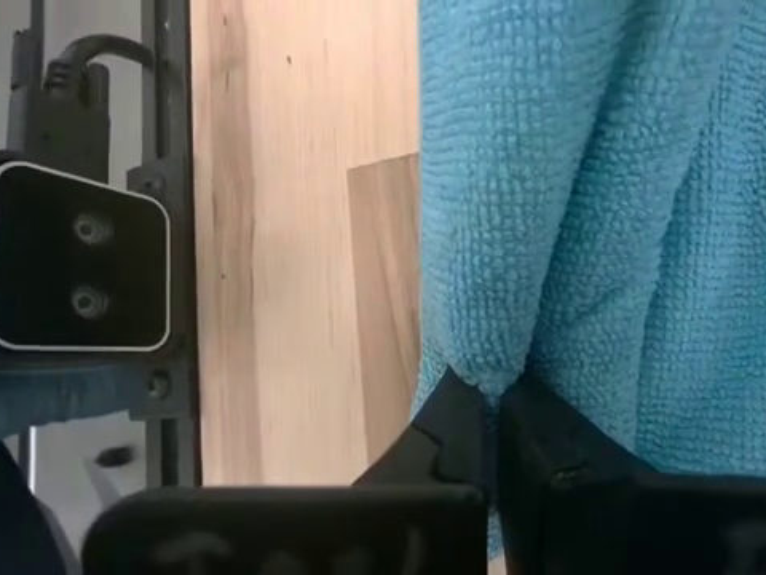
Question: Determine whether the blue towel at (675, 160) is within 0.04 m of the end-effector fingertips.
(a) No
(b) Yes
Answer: a

